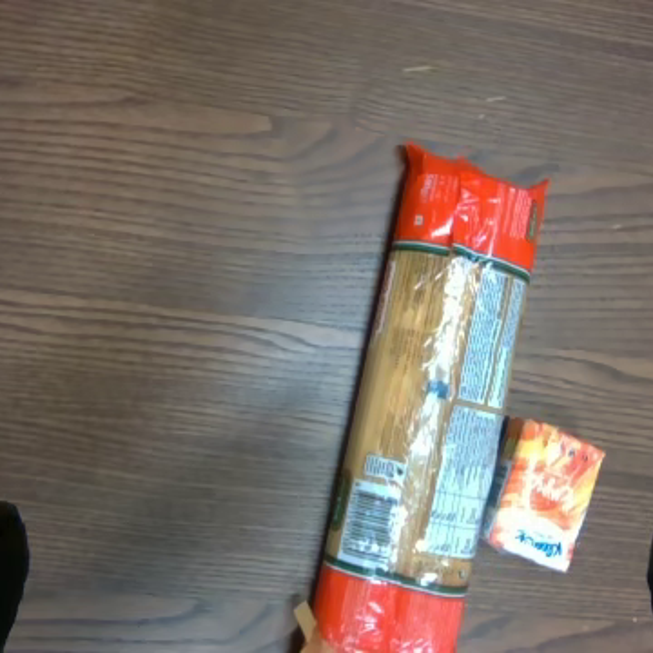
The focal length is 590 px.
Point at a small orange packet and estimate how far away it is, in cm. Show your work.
Location: (550, 463)
Edge pixels: (519, 554), (560, 428)
Size in the image = √((560 − 519)² + (554 − 428)²) = 133 px
Actual size ≈ 7.3 cm
Distance = focal length × actual size / size in the image = 590 × 7.3 / 133 = 32.4 cm
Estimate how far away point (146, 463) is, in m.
0.334
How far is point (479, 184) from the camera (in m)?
0.334
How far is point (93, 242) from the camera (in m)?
0.340
